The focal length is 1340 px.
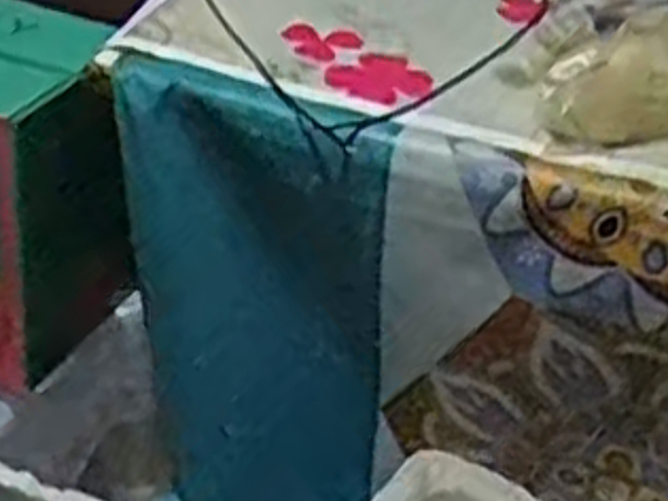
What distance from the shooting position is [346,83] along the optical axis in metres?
0.80

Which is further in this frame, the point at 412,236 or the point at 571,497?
the point at 571,497

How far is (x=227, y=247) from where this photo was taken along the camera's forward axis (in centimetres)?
84.4

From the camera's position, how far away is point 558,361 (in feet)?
2.63

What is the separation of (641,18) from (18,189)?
435 millimetres

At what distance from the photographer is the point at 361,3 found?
90.4cm

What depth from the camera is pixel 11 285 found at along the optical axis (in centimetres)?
97.1

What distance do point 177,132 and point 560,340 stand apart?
259 mm

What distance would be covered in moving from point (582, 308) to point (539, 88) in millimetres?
130

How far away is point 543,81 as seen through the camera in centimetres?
75.4

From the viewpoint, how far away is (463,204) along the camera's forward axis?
2.442ft

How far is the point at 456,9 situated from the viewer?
35.98 inches

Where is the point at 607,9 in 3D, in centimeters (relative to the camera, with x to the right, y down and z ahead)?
(15.7, -13.8, 76.5)

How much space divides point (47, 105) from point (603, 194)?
1.229 feet

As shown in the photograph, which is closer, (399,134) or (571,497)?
(399,134)

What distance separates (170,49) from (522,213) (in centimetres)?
23.8

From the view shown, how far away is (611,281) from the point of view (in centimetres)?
75.3

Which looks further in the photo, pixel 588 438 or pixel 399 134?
pixel 588 438

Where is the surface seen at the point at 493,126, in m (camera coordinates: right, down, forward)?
(0.092, -0.072, 0.771)

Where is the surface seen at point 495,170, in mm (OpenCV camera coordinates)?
(89, -44, 734)

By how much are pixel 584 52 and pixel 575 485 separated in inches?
11.40
